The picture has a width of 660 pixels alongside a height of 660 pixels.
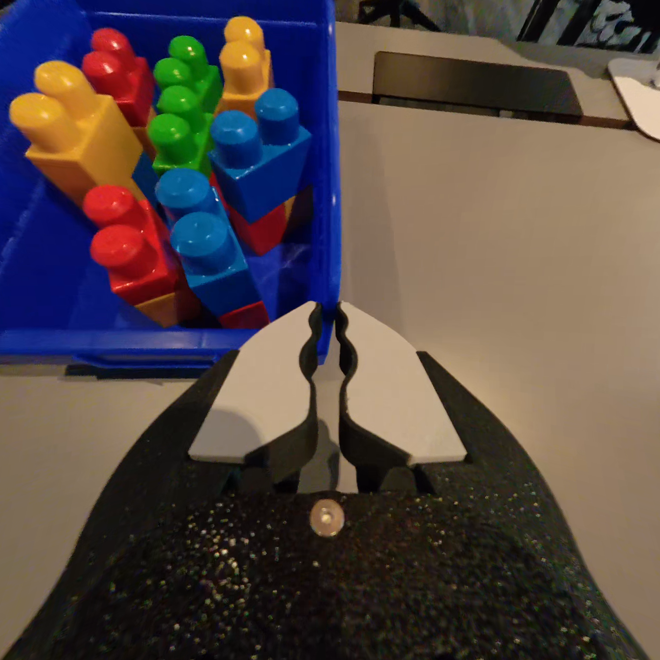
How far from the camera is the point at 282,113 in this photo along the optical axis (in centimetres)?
16.3

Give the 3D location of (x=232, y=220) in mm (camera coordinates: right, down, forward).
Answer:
(-74, -84, 212)

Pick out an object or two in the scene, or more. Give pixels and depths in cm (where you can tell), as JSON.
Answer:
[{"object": "black cable cover", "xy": [471, 82]}, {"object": "blue bin", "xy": [330, 178], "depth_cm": 14.2}, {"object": "table", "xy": [639, 96], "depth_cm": 34.5}]

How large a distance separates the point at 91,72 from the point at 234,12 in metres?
0.123

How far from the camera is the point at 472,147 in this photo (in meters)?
0.304

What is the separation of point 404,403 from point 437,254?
0.207 m

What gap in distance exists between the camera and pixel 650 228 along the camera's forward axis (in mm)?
270

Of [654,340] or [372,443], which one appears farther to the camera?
[654,340]

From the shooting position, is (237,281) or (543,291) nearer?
(237,281)

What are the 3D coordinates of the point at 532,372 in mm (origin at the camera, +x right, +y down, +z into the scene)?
(155, 32, 211)

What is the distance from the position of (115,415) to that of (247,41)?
0.280m

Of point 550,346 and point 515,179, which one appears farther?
point 515,179

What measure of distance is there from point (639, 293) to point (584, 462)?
16.5cm

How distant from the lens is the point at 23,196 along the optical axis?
0.179m

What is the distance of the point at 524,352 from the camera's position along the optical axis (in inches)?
8.55

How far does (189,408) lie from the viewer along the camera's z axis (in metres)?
0.075

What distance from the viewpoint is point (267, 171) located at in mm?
176

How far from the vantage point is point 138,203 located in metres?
0.163
